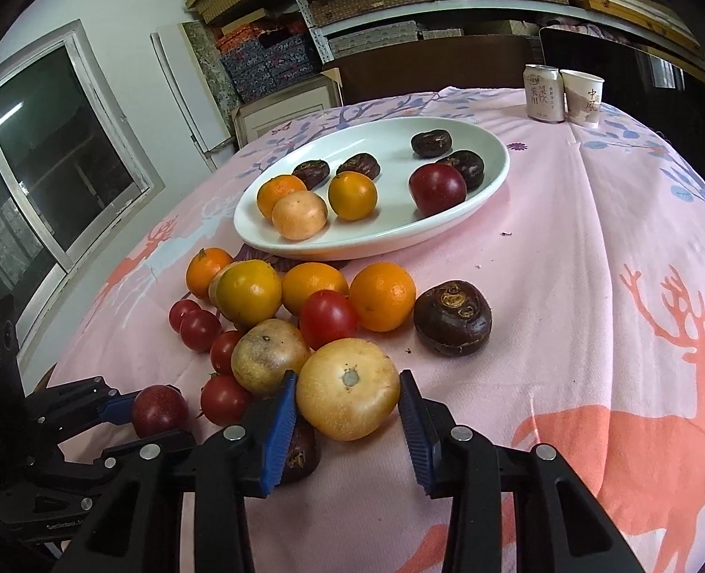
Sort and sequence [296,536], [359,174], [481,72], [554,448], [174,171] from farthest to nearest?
[174,171], [481,72], [359,174], [296,536], [554,448]

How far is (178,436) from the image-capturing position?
113 millimetres

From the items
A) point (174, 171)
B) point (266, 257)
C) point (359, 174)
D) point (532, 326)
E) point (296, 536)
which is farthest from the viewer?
point (174, 171)

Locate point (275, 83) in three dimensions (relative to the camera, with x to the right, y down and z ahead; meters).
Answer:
(-0.405, -1.092, 1.250)

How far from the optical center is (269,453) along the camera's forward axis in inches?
2.76

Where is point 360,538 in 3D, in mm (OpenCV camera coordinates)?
(3, 99, 84)

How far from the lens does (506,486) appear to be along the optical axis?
59 millimetres

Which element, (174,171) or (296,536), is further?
(174,171)

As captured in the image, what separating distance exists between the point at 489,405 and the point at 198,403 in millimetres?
168

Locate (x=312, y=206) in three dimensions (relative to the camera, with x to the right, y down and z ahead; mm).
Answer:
(-31, -62, 219)

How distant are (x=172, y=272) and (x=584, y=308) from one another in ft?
1.245

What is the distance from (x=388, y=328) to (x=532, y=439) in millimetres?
88

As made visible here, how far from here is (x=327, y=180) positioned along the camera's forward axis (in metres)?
0.305

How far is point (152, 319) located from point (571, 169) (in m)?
0.448

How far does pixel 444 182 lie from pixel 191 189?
1.481 meters

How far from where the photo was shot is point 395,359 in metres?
0.146

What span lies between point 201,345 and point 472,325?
171 mm

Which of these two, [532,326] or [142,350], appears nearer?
[532,326]

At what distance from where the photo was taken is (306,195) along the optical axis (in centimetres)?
22.2

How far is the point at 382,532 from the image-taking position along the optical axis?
3.29 inches

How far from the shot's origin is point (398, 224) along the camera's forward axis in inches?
8.39

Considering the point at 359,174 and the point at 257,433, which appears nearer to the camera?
the point at 257,433

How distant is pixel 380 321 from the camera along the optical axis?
143 mm
